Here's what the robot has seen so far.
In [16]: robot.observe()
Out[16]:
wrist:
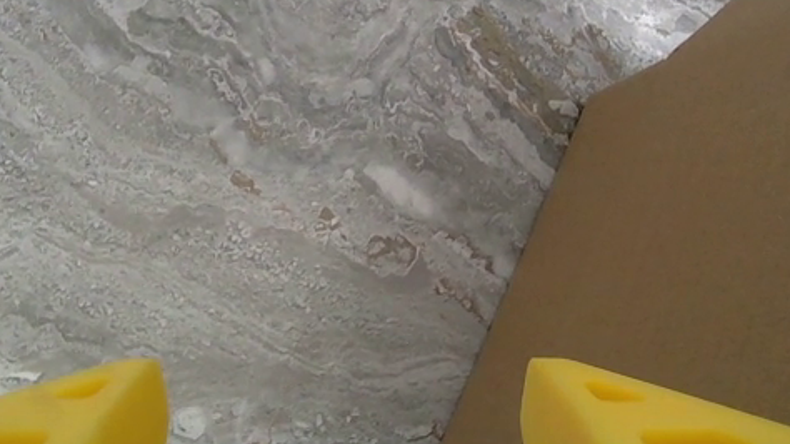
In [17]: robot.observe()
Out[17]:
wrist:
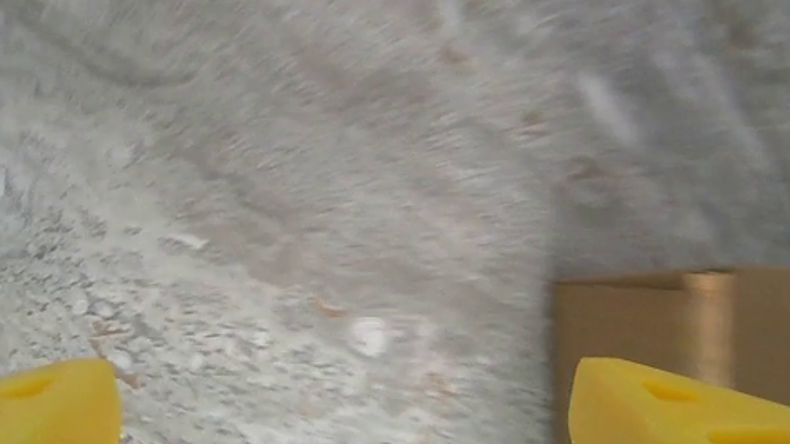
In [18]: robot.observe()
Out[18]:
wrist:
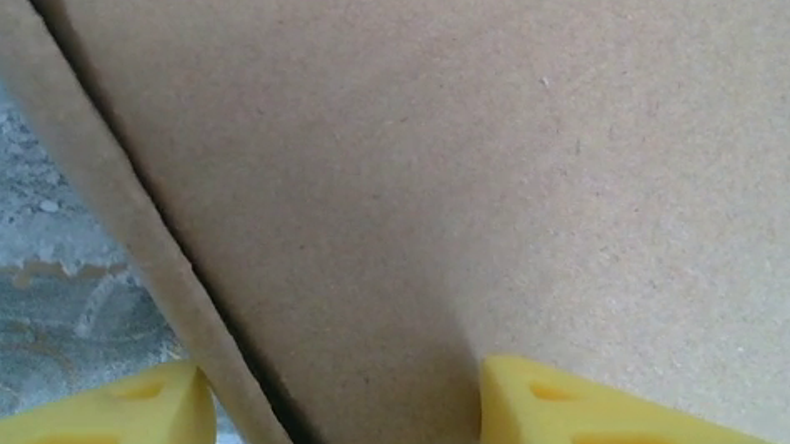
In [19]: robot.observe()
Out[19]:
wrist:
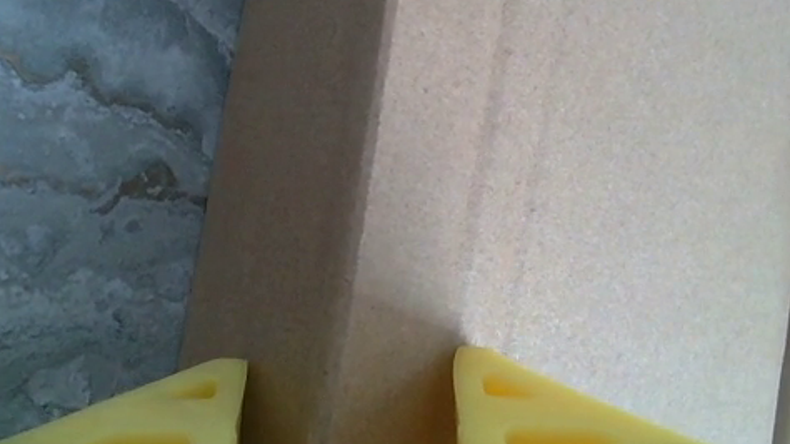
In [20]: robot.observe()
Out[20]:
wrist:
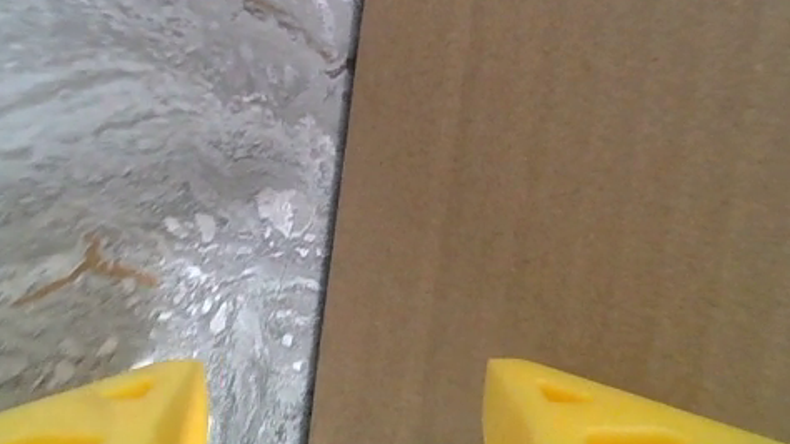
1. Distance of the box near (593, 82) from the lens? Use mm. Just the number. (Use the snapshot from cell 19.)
112
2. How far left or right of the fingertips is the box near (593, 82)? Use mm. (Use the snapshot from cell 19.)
43 to the right
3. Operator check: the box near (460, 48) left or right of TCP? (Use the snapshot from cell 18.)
right
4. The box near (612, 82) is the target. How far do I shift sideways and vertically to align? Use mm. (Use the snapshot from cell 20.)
38 to the right and 40 up
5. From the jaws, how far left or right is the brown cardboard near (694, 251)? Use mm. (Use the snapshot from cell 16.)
101 to the right
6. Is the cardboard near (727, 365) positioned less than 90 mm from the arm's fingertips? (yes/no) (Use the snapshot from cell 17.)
No
